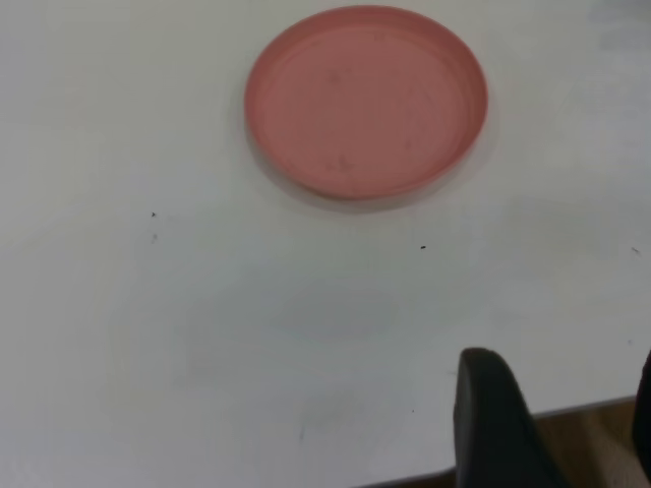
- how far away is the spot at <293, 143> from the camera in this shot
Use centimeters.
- 50.7 cm
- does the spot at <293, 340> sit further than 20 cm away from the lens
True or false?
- True
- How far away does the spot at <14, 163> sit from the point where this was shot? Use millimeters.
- 519 mm
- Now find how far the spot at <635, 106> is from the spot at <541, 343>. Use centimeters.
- 22.3 cm
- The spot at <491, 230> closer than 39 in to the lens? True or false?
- True
